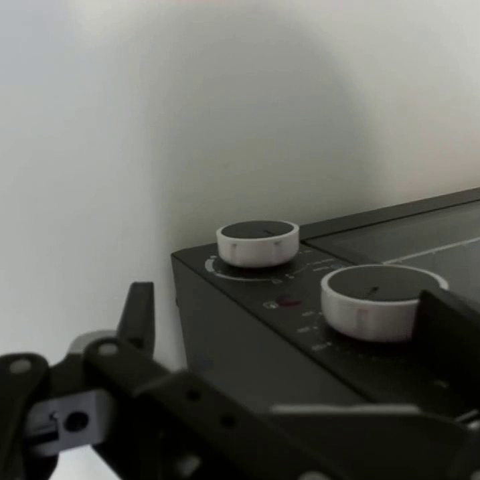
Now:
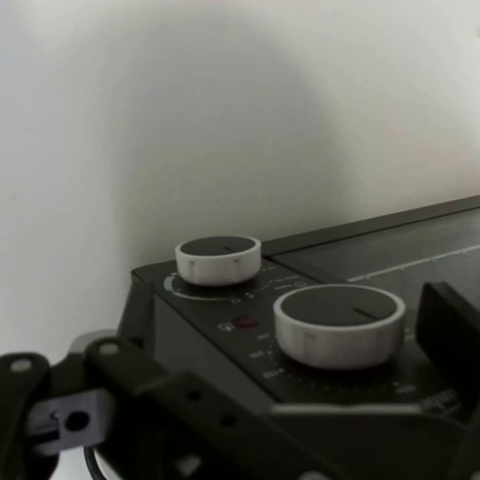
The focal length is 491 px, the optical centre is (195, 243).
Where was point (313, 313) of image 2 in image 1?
[361, 289]
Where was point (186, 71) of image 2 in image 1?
[222, 60]
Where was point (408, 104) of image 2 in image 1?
[437, 92]
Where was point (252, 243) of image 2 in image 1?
[290, 227]
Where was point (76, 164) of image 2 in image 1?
[118, 151]
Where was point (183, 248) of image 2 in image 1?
[224, 232]
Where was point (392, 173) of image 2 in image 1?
[420, 160]
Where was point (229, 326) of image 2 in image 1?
[273, 304]
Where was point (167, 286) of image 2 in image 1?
[208, 268]
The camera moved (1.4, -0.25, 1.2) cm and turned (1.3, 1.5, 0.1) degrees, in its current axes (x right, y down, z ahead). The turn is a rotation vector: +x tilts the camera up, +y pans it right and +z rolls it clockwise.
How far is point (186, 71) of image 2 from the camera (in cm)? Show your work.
In image 1: (222, 60)
Lens distortion: small
Without the rotation = (222, 60) rotated by (-1.3, -1.5, -0.1) degrees = (209, 73)
Parallax in x = 209 − 186 = 23 px
Pixels from centre = 209 − 195 = 14 px
Depth = (focal length × move right − pixels from centre × move ahead) ÷ parallax = (491 × 1.4 − 14 × 1.2) ÷ 23 = (687.4 − 16.8) ÷ 23 = 670.6 ÷ 23 = 29.2 cm
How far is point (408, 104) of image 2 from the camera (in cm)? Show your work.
In image 1: (437, 92)
Lens distortion: small
Without the rotation = (437, 92) rotated by (-1.3, -1.5, -0.1) degrees = (419, 105)
Parallax in x = 419 − 408 = 11 px
Pixels from centre = 419 − 195 = 224 px
Depth = (focal length × move right − pixels from centre × move ahead) ÷ parallax = (491 × 1.4 − 224 × 1.2) ÷ 11 = (687.4 − 268.8) ÷ 11 = 418.6 ÷ 11 = 38.1 cm
